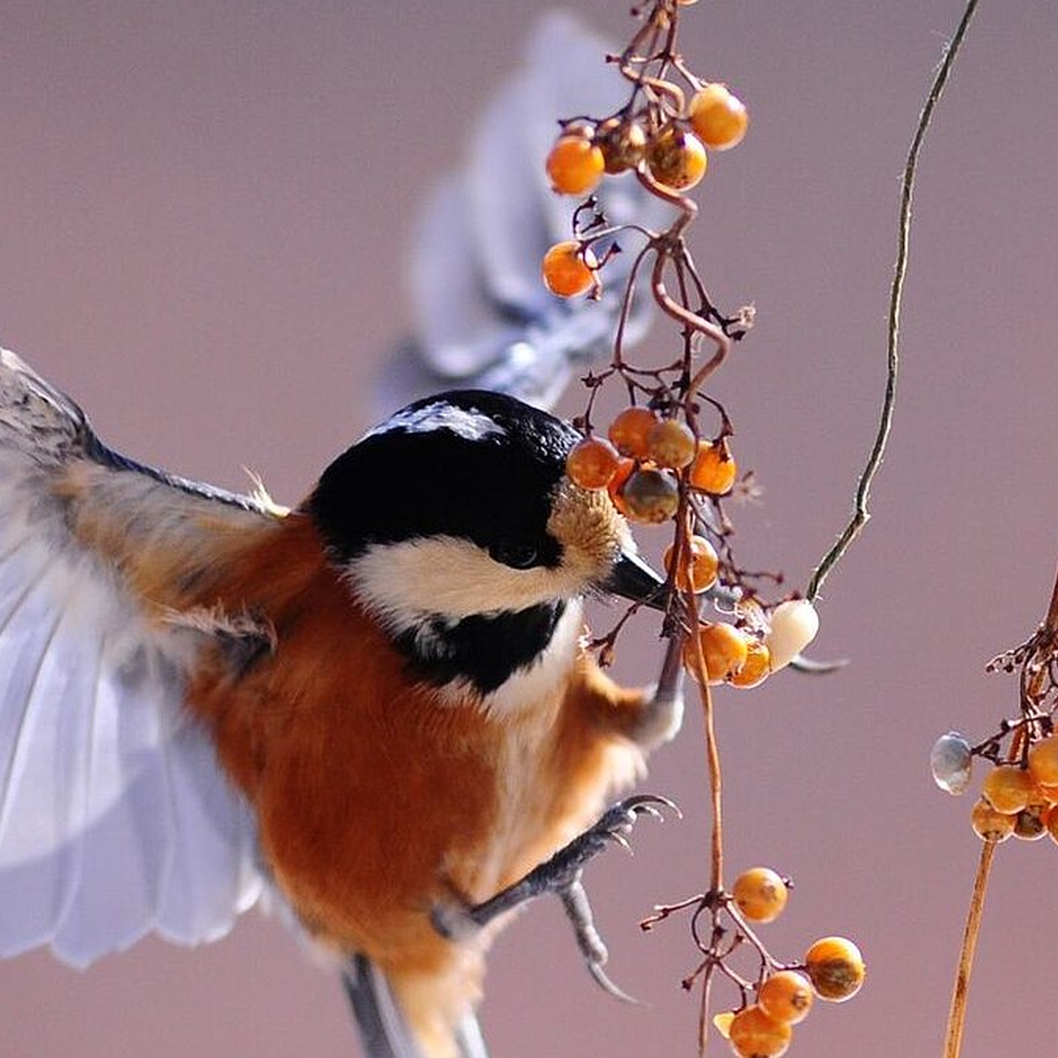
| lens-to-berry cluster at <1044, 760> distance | 241 mm. |
